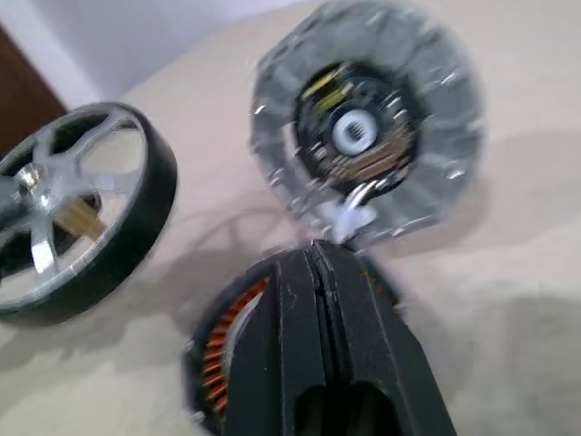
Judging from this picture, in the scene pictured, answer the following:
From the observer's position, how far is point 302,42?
14.8 centimetres

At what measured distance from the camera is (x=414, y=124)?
0.143m

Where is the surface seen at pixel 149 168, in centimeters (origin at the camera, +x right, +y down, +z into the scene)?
(-4.5, -1.6, 12.6)

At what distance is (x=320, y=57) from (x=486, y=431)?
13.7cm

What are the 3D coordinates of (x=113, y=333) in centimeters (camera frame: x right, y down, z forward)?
(-10.8, 7.1, 23.8)

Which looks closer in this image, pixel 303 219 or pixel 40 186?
pixel 40 186

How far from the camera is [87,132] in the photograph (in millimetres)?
145

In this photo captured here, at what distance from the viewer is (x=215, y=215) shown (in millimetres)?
288

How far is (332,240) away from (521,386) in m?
0.083

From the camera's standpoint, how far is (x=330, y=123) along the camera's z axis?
6.29 inches

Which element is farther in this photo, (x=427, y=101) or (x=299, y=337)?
(x=427, y=101)

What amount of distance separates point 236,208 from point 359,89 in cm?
15.4

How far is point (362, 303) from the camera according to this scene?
0.070 metres

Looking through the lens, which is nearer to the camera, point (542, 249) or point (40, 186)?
point (40, 186)

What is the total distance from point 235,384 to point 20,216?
0.114m

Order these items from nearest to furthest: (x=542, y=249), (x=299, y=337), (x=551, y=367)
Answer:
(x=299, y=337) < (x=551, y=367) < (x=542, y=249)

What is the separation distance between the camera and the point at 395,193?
15.3 centimetres

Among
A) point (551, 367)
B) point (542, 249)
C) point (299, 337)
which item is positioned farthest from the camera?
point (542, 249)

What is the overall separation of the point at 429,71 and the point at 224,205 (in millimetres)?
188

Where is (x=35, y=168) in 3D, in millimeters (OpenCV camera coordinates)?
(-92, -18, 140)

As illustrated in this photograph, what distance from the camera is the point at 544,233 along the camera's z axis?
0.167 metres

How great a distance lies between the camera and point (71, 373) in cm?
22.7

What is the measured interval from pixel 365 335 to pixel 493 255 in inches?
5.08
